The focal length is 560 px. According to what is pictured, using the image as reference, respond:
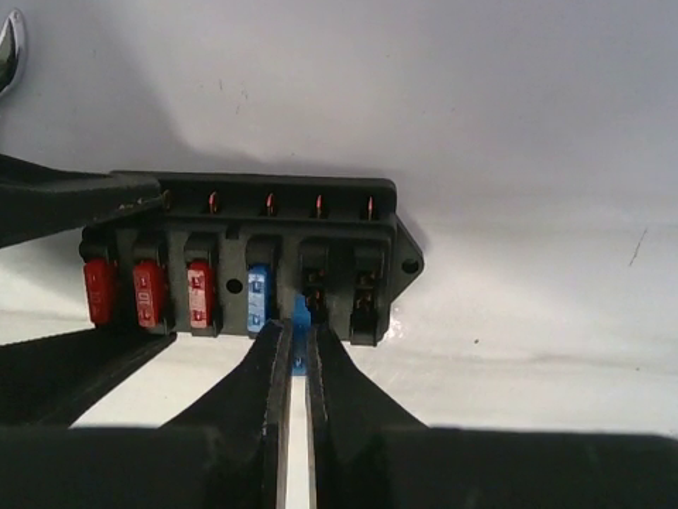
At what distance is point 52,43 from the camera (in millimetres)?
163

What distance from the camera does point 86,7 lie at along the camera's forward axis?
6.26 inches

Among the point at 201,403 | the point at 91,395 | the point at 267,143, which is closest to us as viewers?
the point at 201,403

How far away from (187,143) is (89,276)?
51mm

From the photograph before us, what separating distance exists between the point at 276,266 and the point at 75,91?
0.085 meters

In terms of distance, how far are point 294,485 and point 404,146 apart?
0.103m

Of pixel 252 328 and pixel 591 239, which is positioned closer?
pixel 252 328

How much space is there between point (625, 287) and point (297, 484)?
0.434 feet

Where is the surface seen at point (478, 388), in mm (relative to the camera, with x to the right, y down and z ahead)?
(52, 50, 209)

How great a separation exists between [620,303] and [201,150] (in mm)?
149

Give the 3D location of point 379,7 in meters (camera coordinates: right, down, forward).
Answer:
(0.011, -0.069, 0.157)

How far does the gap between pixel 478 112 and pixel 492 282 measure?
0.057 metres

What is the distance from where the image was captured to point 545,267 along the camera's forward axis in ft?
0.615

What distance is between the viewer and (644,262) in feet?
0.609

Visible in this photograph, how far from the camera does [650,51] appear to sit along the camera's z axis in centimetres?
15.9

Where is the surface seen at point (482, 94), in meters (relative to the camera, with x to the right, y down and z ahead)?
(0.042, -0.047, 0.165)

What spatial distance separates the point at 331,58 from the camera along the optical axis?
16.3 cm

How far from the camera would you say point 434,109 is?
168 mm

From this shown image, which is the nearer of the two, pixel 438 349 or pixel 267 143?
pixel 267 143

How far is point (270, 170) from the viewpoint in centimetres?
17.7

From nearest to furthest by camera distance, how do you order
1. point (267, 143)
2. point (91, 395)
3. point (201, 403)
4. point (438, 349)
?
point (201, 403)
point (91, 395)
point (267, 143)
point (438, 349)

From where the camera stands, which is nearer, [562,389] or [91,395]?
[91,395]

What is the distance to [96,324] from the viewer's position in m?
0.164
